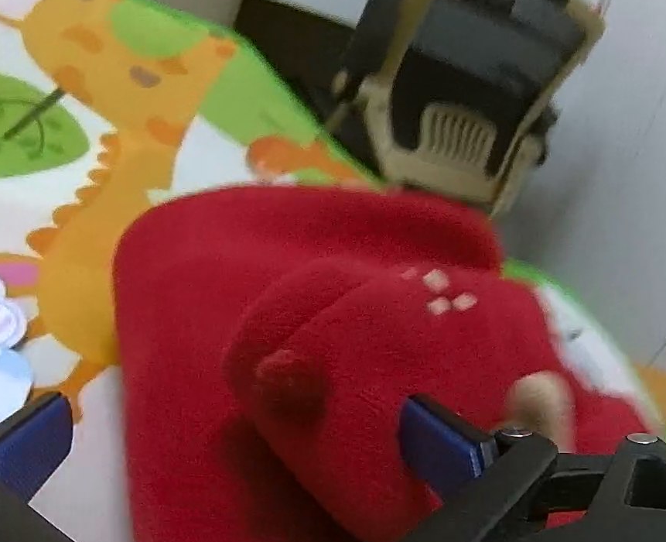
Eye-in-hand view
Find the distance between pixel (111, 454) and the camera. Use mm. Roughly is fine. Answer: 238
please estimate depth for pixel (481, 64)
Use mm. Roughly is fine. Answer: 1131
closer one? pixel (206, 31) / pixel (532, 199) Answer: pixel (206, 31)
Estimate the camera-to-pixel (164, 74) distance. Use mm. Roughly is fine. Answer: 632
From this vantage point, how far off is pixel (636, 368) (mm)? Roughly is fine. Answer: 539
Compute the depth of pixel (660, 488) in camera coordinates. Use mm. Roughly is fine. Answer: 82
